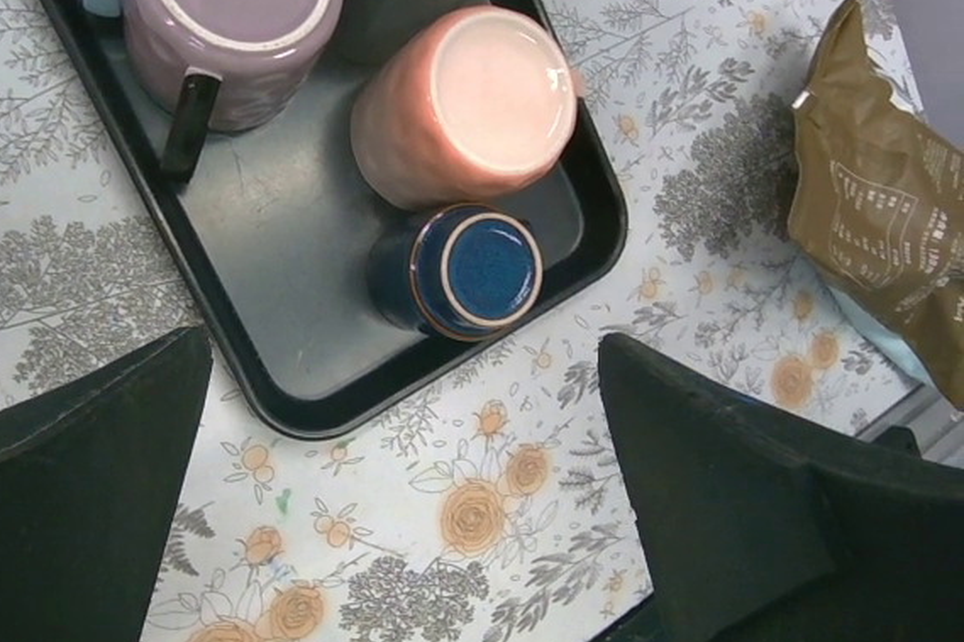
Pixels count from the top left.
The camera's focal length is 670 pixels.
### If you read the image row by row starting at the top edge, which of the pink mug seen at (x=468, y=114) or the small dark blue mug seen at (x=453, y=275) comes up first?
The pink mug

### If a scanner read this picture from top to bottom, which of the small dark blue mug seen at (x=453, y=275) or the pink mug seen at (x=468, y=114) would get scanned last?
The small dark blue mug

